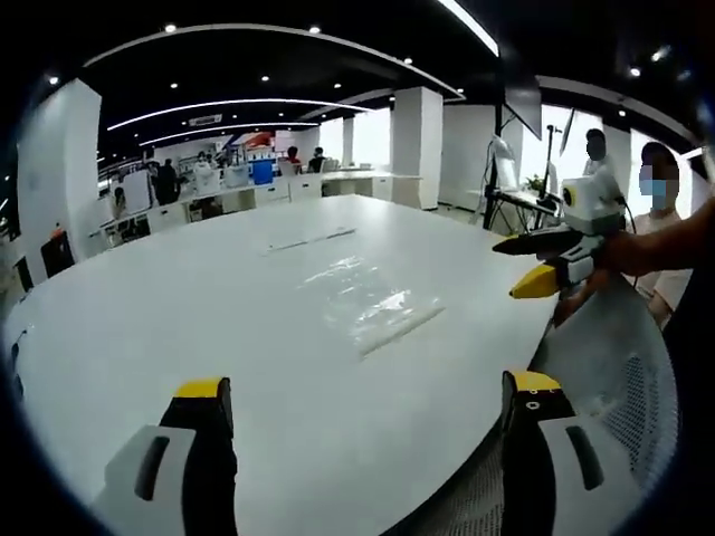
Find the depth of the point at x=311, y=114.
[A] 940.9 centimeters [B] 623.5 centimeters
B
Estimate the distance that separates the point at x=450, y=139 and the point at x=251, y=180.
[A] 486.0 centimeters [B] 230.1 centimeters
A
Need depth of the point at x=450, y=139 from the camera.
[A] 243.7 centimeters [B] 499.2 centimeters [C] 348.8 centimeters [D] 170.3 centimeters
B
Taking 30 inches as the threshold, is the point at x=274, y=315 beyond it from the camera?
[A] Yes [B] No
B
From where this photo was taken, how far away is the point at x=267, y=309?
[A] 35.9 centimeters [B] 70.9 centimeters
A
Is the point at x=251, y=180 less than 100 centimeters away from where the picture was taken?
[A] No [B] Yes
A
